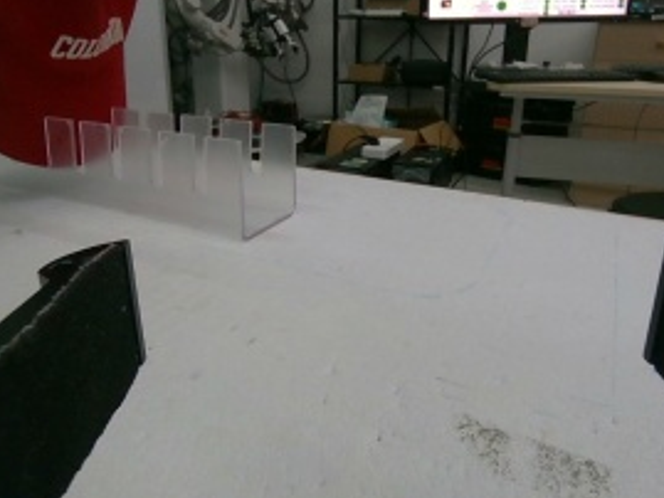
**Question:** How much farther from the viewer is the surface at <566, 13> than the surface at <630, 346>?
**Answer:** 139.5 centimetres

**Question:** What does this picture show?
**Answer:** A clear plastic slotted holder stands on a white tabletop, with dark gripper fingers at the edges of the view and a cluttered room behind.

**Question:** Compute the depth of the surface at <72, 154> in camera coordinates.
**Answer:** 40.6 centimetres

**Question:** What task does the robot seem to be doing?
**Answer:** Possibly approaching a clear slotted holder

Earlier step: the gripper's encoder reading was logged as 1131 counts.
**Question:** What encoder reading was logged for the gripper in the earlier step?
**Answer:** The logged encoder reading was 1131 counts.

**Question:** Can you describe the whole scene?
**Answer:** A white work surface with a speckled dark patch near the front fills most of the view, with a transparent slotted holder and something red with white lettering toward the left. Dark gripper fingers show at the left and right edges. Behind the table are metal shelving, cardboard boxes, robotic equipment and a desk with a lit screen.

**Question:** Does the surface at <383, 57> appear deeper in the image than the spot at pixel <28, 43>? Write 1 for yes and 0 for no.
**Answer:** 1

